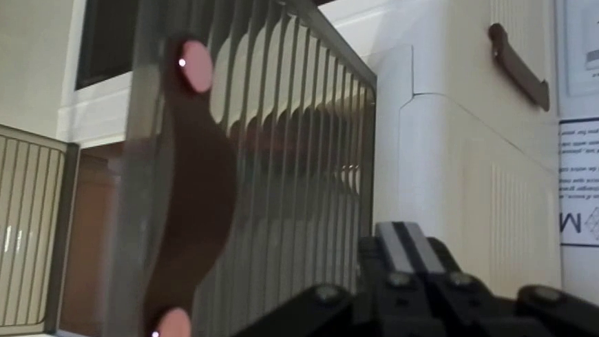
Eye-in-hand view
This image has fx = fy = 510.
What distance separates the spot at pixel <594, 228> from the camera?

Roughly 0.505 metres from the viewpoint.

distance from camera to the spot at pixel <446, 114>?

Depth: 0.288 metres.

From the camera, how far is the spot at pixel <87, 25>?

I'd say 0.587 metres.

how far between the spot at pixel <460, 114> and the spot at pixel <87, 25>

Straight line: 0.461 metres.

Estimate the distance that separates the spot at pixel <82, 154> and the spot at pixel <462, 100>.

Just about 0.428 metres.

Which is nearer in depth, the spot at pixel <462, 100> or the spot at pixel <82, 154>?

The nearer one is the spot at pixel <462, 100>.

Q: distance between the spot at pixel <594, 228> and the spot at pixel <52, 311>?

Looks like 0.565 metres.

Say which is nearer to the lens: the spot at pixel <460, 114> or the spot at pixel <52, 311>.

The closer one is the spot at pixel <460, 114>.

